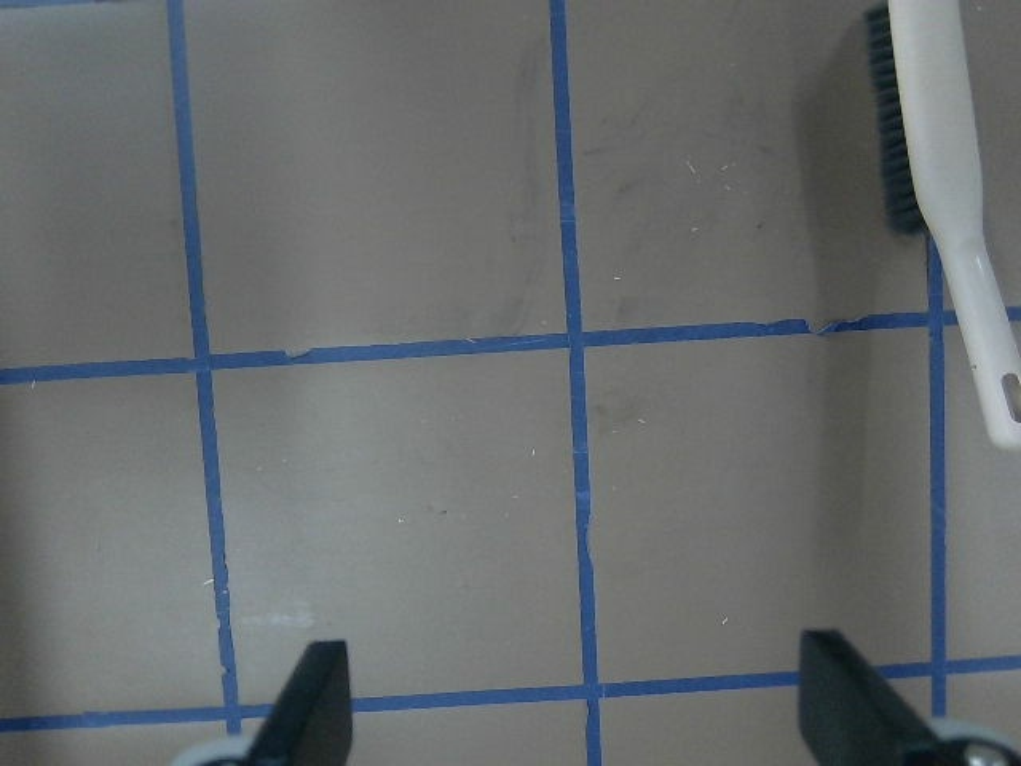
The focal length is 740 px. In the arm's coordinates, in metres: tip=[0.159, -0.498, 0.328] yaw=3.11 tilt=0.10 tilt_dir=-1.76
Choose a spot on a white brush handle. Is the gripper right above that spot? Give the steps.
White brush handle: pixel (927, 31)
Going straight down, the gripper lands at: (529, 468)
Offset right in the picture ≈ 0.229 m
Offset up in the picture ≈ 0.251 m
Picture right, in the arm's axes = (cos(yaw), sin(yaw)) = (cos(3.11), sin(3.11)) = (-1.000, 0.032)
Picture up, in the arm's axes = (-sin(yaw), cos(yaw)) = (-0.032, -1.000)
Move = offset right × picture right + offset up × picture up = 0.229 × (-1.000, 0.032) + 0.251 × (-0.032, -1.000) = (-0.237, -0.244) m
Target = tip + move = (0.159, -0.498) + (-0.237, -0.244) = (-0.078, -0.742) m
Length of the move = √((-0.237)² + (-0.244)²) = 0.340 m
Lined up (within 0.02 m)? 0.340 ≥ 0.02, so no
